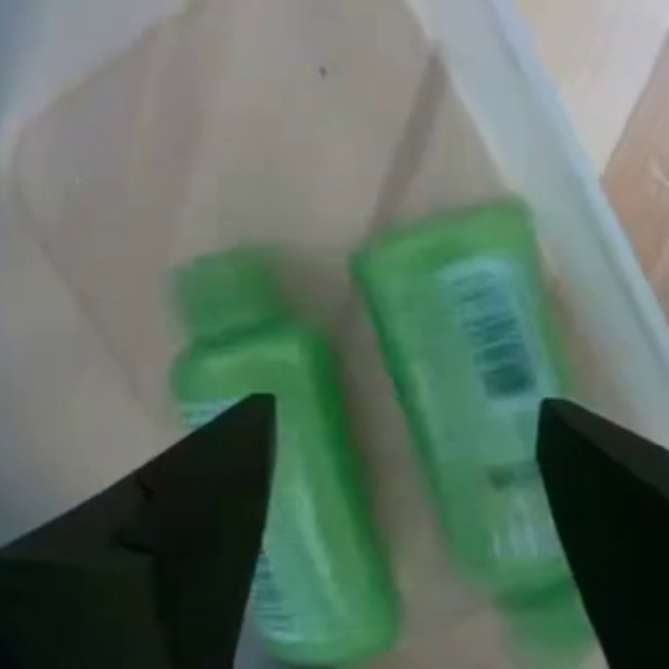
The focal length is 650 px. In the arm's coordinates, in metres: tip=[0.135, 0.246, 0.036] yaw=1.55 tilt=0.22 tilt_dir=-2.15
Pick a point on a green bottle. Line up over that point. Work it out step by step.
Green bottle: pixel (450, 270)
Spot straight below the gripper: (421, 367)
Gap right in the image ~ 0.006 m
Gap up in the image ~ 0.021 m
Image right, in the arm's axes = (cos(yaw), sin(yaw)) = (cos(1.55), sin(1.55)) = (0.021, 1.000)
Image up, in the arm's axes = (-sin(yaw), cos(yaw)) = (-1.000, 0.021)
Move = gap right * image right + gap up * image up = 0.006 * (0.021, 1.000) + 0.021 * (-1.000, 0.021) = (-0.021, 0.006) m
New position = tip + move = (0.135, 0.246) + (-0.021, 0.006) = (0.114, 0.252) m
Length of the move = sqrt((-0.021)**2 + 0.006**2) = 0.022 m
Lined up before moving (within 0.02 m)? 0.022 >= 0.02, so no
